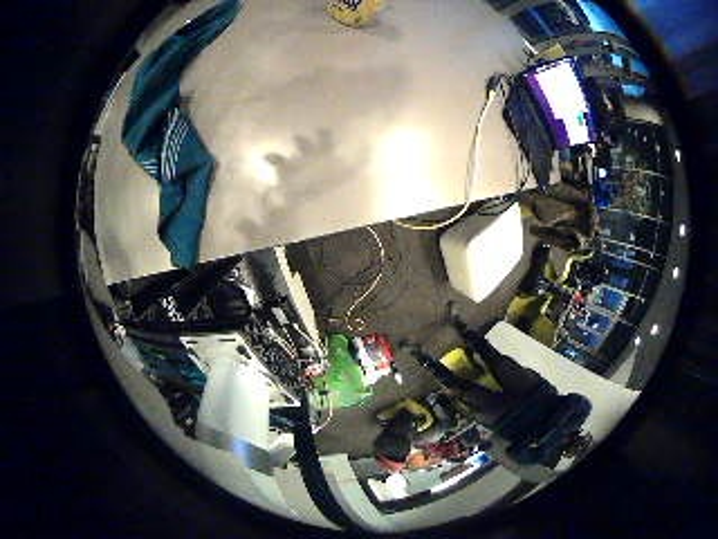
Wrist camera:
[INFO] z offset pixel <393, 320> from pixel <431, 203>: 33.8 inches
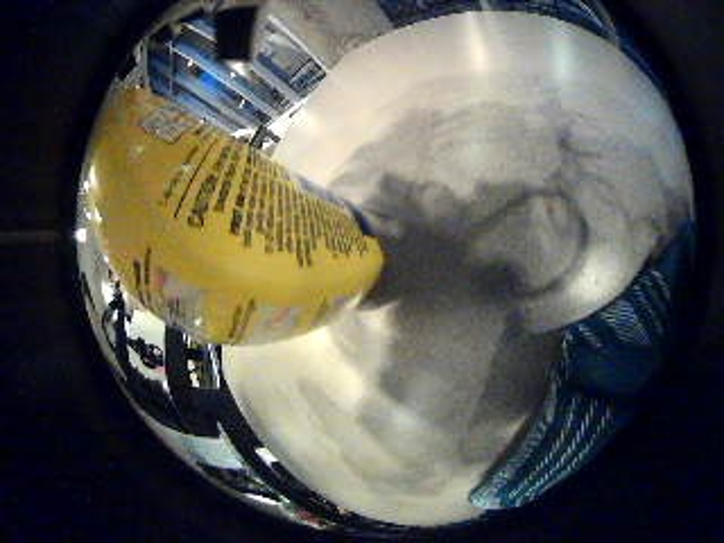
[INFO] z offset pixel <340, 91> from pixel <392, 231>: 5.0 inches
